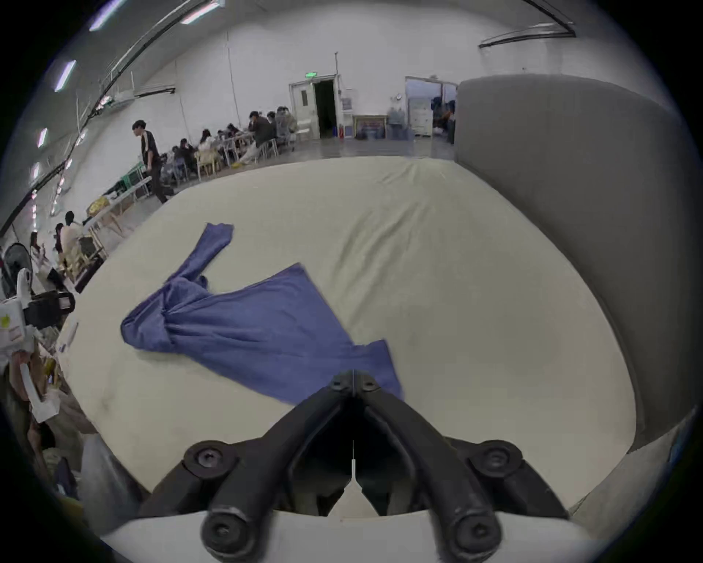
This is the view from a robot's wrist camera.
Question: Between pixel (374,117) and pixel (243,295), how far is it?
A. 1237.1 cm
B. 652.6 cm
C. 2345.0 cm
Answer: B. 652.6 cm

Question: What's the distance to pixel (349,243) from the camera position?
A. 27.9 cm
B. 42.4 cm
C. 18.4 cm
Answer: B. 42.4 cm

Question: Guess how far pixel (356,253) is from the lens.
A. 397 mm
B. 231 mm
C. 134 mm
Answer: A. 397 mm

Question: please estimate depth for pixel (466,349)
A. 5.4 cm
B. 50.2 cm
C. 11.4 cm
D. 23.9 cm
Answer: D. 23.9 cm

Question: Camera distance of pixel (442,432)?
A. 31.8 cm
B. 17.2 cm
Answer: B. 17.2 cm

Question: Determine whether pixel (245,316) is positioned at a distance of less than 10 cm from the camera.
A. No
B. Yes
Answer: A. No

